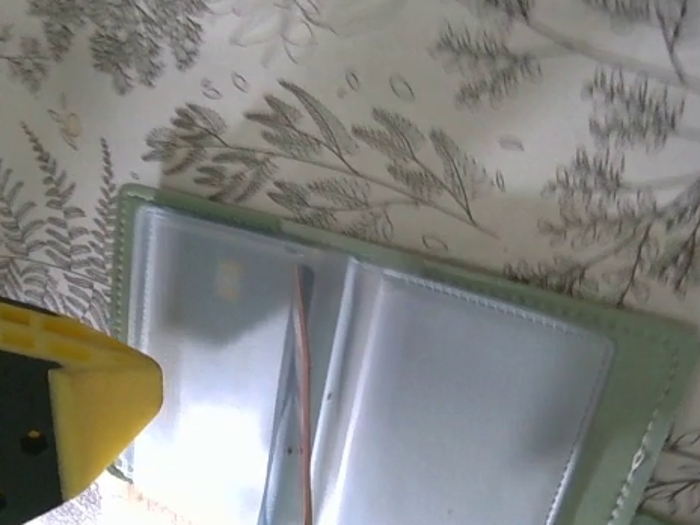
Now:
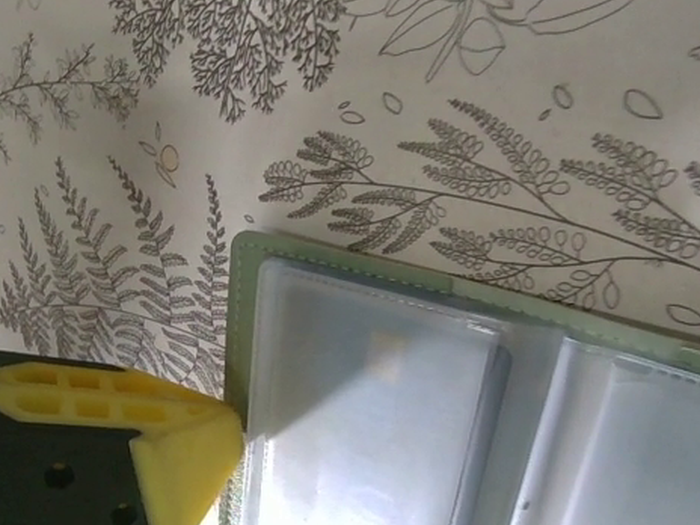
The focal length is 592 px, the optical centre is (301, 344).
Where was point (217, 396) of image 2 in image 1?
[107, 330]
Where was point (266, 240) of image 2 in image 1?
[145, 191]
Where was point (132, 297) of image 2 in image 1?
[38, 247]
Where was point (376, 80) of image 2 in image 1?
[229, 64]
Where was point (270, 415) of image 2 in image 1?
[144, 338]
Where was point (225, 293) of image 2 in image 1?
[114, 239]
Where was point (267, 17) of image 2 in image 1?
[150, 11]
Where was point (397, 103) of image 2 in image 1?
[244, 83]
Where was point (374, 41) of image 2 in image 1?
[228, 34]
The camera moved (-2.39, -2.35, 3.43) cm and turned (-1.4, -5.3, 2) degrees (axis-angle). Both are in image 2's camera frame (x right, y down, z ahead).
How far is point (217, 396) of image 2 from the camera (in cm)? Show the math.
In image 1: (107, 330)
Lens distortion: small
Without the rotation = (107, 330) rotated by (1.4, 5.3, -2) degrees = (165, 322)
Shift in y = 322 - 396 = -74 px
Pixels from centre = 322 - 344 = -22 px
Depth = (focal length * move down - pixels from centre * move ahead) / shift = (592 * (-2.35) - (-22) * 3.43) / (-74) = (-1391.2 - (-75.46)) / (-74) = -1315.74 / (-74) = 17.8 cm
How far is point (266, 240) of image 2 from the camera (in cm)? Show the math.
In image 1: (145, 191)
Lens distortion: small
Without the rotation = (145, 191) rotated by (1.4, 5.3, -2) degrees = (196, 183)
Shift in x = 196 - 266 = -70 px
Pixels from centre = 196 - 301 = -105 px
Depth = (focal length * move right - pixels from centre * move ahead) / shift = (592 * (-2.39) - (-105) * 3.43) / (-70) = (-1414.88 - (-360.15)) / (-70) = -1054.73 / (-70) = 15.1 cm
